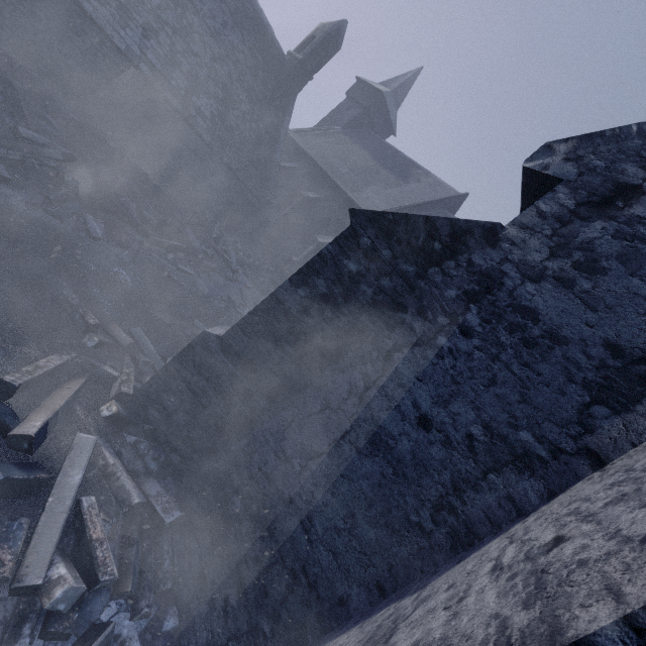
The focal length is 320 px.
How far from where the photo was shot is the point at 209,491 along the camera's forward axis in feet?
14.6

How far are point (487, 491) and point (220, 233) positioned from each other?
15.9 m

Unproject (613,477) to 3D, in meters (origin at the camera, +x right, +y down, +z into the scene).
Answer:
(1.93, 1.03, 2.15)

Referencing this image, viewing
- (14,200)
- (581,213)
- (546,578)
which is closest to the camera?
(546,578)

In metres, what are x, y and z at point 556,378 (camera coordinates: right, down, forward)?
(2.25, 0.53, 3.11)

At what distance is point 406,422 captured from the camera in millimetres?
3594

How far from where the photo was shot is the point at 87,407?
4.83 metres

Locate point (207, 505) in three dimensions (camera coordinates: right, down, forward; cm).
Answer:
(-157, 247, 438)

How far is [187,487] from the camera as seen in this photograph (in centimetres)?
465

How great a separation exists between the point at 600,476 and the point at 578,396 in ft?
2.58

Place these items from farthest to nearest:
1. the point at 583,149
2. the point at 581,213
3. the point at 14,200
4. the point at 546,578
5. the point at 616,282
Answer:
the point at 14,200 > the point at 583,149 > the point at 581,213 > the point at 616,282 > the point at 546,578

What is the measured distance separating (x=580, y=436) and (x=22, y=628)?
517 centimetres

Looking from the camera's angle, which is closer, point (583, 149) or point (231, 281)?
point (583, 149)

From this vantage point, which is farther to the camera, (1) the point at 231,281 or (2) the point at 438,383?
(1) the point at 231,281

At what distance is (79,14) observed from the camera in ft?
34.6

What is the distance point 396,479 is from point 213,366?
8.97 ft

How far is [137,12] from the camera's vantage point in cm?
1181

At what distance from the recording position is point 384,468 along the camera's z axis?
3.52 meters

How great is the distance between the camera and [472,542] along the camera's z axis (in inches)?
115

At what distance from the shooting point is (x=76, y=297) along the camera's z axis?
18.1ft

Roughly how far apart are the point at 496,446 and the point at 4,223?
820 cm

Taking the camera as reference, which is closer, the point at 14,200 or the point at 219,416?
the point at 219,416

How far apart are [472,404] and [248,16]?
2189 centimetres
